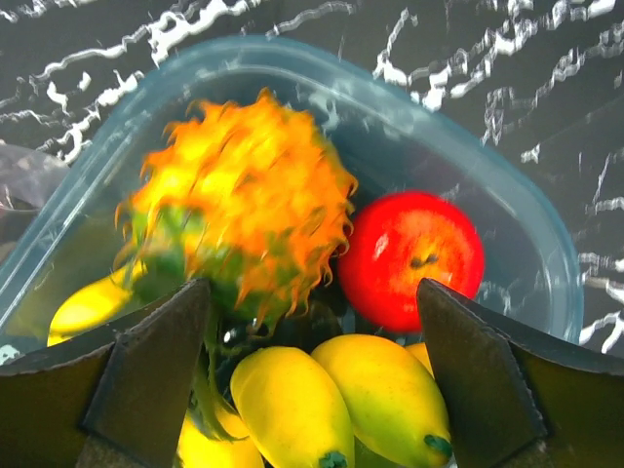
The surface at 82,82 is how far from the camera?
Answer:
Looks like 25 cm.
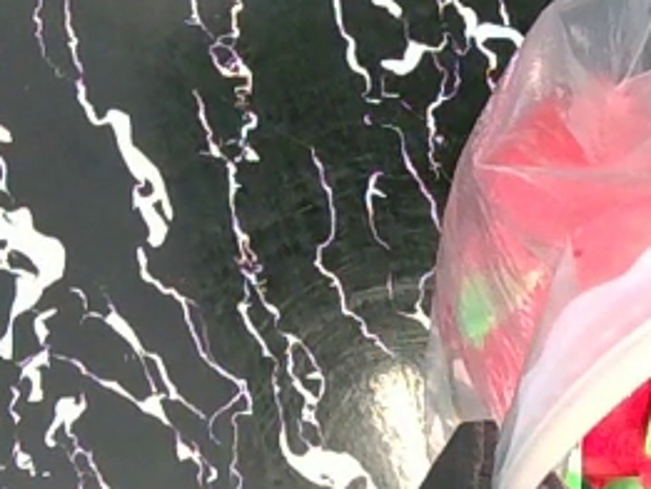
The surface at 218,263 is how far from the camera?
Answer:
Looks like 37 cm.
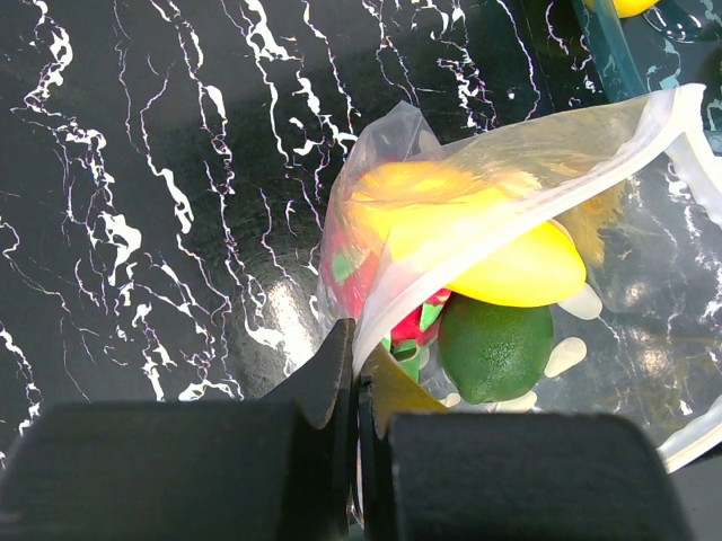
The surface at 301,121 is how far from the camera?
Answer:
Looks like 34 cm.
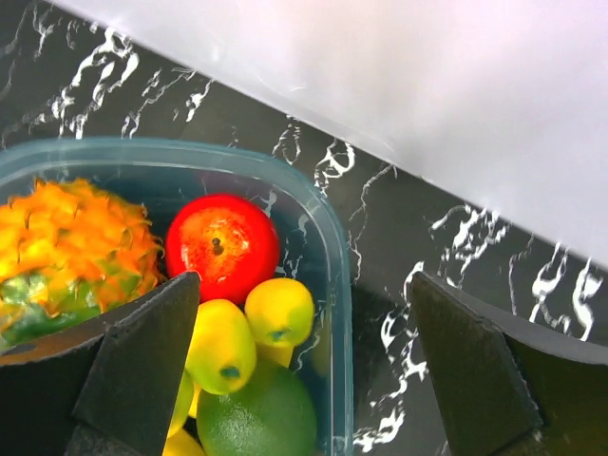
The surface at 207,237 is how far from the camera?
Answer:
Looks like 23 cm.
